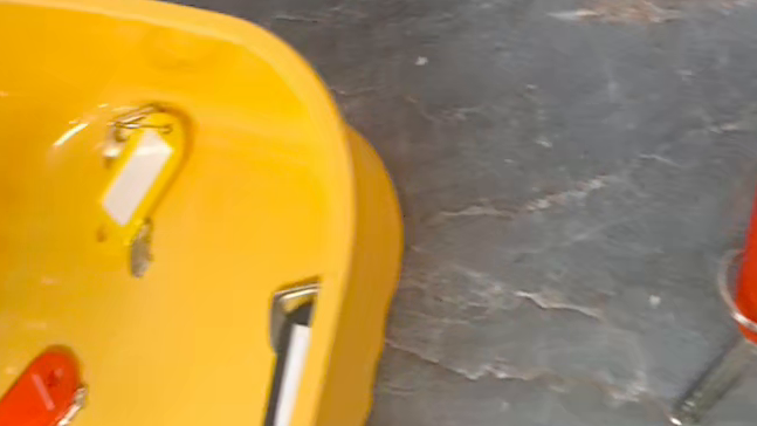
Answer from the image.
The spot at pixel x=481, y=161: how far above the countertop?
Around 0 mm.
